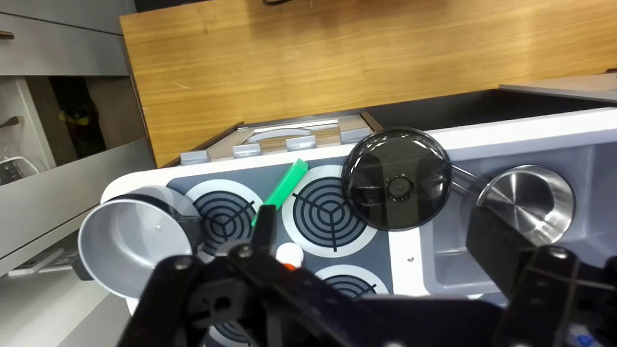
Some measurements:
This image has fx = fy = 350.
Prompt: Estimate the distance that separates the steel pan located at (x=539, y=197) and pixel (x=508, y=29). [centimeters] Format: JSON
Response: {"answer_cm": 54.9}

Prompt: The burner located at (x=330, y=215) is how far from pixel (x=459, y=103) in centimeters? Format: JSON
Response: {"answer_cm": 53.6}

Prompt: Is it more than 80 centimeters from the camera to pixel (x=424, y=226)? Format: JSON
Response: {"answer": false}

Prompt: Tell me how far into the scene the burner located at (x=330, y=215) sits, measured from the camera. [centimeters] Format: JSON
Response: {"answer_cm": 42.4}

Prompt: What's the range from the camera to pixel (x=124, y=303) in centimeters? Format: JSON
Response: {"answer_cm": 75.6}

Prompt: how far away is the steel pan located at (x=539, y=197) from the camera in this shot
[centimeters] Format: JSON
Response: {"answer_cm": 46.8}

